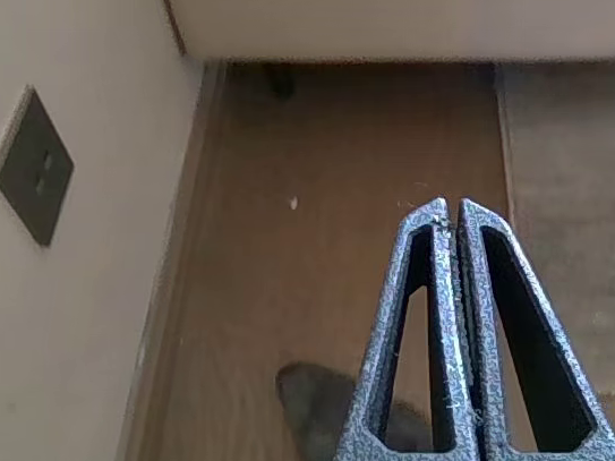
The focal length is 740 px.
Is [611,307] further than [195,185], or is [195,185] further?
[195,185]

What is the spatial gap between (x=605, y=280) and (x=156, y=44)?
0.582 meters

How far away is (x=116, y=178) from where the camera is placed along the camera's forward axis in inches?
28.24

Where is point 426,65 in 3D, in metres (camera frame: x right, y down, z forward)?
(0.179, -0.247, 1.111)

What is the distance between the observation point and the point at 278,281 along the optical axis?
90.5 centimetres

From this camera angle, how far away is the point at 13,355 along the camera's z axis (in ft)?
1.710

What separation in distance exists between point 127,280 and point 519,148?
1.803 ft

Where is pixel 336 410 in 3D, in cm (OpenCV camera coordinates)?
(3.2, 19.6, 79.4)

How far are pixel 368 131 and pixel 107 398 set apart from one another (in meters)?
0.529

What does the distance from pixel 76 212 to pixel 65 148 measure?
0.188 ft

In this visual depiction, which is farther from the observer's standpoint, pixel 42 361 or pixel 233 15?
pixel 233 15

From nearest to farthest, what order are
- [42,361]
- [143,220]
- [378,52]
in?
[42,361] < [143,220] < [378,52]

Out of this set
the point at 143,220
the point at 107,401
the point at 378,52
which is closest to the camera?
the point at 107,401

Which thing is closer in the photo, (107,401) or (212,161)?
(107,401)

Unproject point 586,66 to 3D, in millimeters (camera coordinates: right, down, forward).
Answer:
(414, -244, 1071)

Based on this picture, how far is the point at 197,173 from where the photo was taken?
0.972 m

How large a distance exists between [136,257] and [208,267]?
0.542 feet

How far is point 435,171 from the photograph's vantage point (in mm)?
984

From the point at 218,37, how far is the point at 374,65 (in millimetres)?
299

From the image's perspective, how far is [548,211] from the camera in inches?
36.27

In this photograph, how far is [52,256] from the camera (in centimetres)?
58.1

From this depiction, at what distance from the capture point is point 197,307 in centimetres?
89.4

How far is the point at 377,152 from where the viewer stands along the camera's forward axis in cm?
101.4
